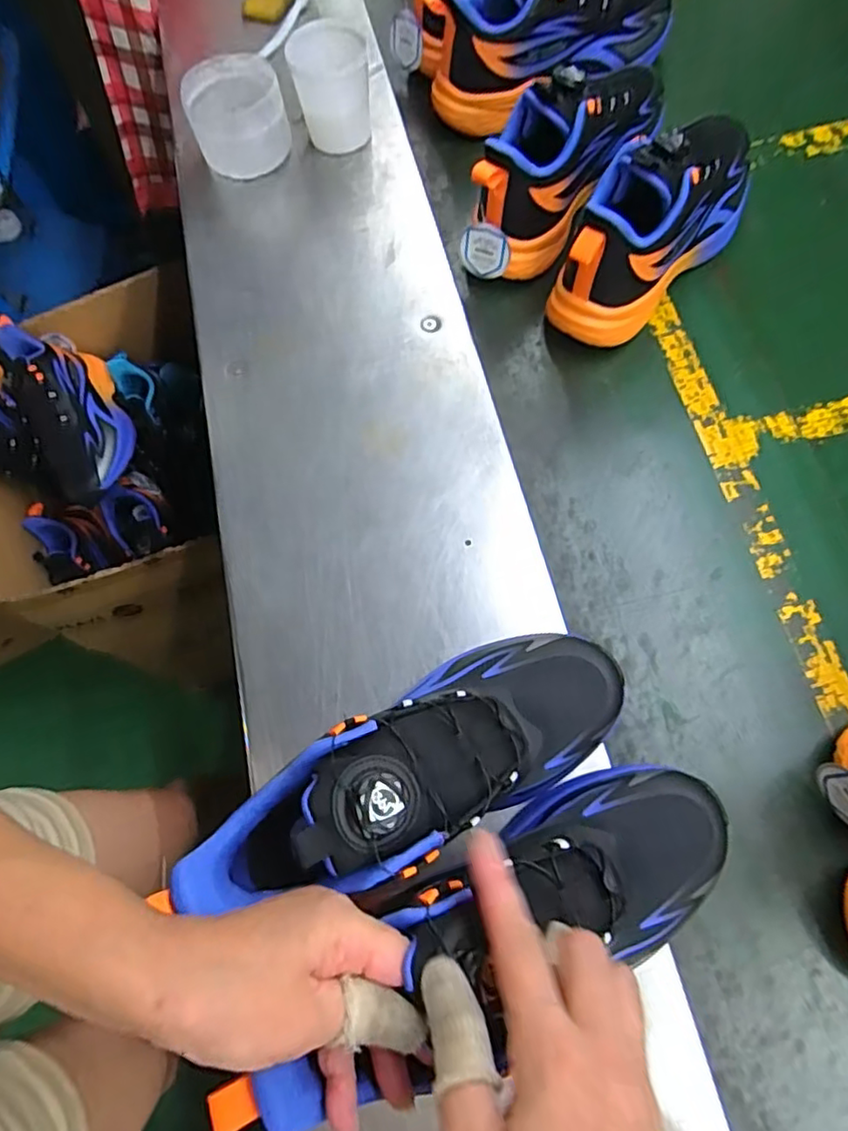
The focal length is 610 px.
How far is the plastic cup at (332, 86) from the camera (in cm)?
59.7
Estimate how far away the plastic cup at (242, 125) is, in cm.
60.2
